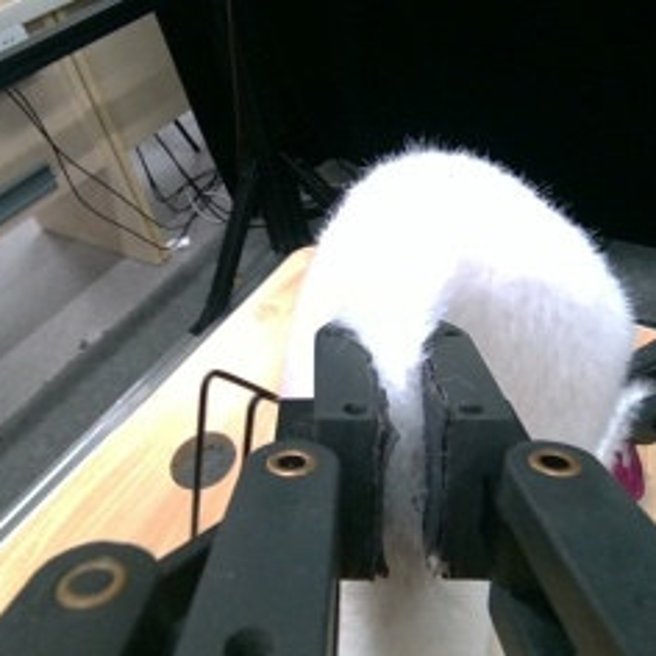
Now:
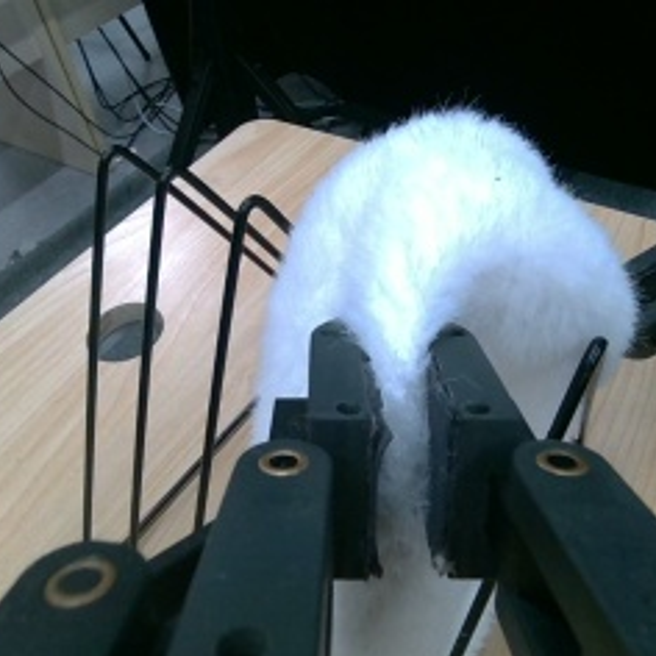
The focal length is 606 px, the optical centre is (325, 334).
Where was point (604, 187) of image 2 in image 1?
[642, 252]
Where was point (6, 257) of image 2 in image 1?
[76, 347]
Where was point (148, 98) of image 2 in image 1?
[198, 189]
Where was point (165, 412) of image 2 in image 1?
hidden
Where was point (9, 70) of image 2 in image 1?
[77, 181]
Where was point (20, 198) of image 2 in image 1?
[86, 290]
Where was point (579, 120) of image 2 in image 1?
[611, 192]
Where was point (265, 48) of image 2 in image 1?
[305, 139]
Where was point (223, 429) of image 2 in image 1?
hidden
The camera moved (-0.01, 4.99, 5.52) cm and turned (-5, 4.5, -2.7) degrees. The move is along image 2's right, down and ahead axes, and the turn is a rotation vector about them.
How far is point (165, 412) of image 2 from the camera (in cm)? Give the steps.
Same point in image 1: hidden, so can't triangulate
Depth by eye ≈ 33.8 cm
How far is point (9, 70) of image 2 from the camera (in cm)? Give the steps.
Same point in image 1: (77, 181)
Lens distortion: small
Without the rotation = (77, 181) rotated by (5, -4.5, 2.7) degrees = (21, 103)
Shift in y = 103 - 70 = 33 px
Pixels from centre = 103 - 334 = -231 px
Depth = (focal length * move down - pixels from centre * move ahead) / shift = (606 * 4.99 - (-231) * 5.52) / 33 = (3023.94 - (-1275.12)) / 33 = 4299.06 / 33 = 130.3 cm
